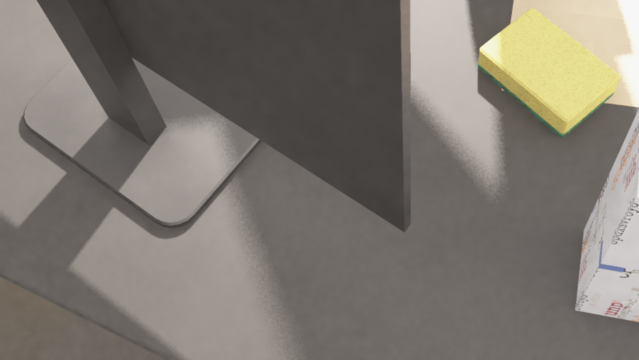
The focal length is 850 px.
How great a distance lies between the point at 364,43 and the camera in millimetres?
436

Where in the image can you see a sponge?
(547, 72)

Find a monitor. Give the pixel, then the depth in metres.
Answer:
[247,73], 0.573 metres

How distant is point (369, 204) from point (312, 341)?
155 mm

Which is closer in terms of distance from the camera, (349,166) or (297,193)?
(349,166)

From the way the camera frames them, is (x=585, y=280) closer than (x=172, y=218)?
Yes

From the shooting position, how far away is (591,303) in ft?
2.228

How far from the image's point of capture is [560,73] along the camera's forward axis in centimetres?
77.0

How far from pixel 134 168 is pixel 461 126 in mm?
309

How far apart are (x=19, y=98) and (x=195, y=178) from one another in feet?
0.715

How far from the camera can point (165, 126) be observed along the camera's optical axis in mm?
809

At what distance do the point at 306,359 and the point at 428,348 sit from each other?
10.2cm

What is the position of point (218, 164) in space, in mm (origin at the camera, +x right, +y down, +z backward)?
(-94, -14, -786)

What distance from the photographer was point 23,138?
32.76 inches

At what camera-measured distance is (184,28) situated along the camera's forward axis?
58.3cm

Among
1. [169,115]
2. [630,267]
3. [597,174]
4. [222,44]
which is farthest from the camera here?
[169,115]

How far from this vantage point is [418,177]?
0.771 m

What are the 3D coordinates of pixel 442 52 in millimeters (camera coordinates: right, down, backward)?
(121, -125, -831)

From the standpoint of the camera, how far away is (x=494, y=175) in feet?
2.510
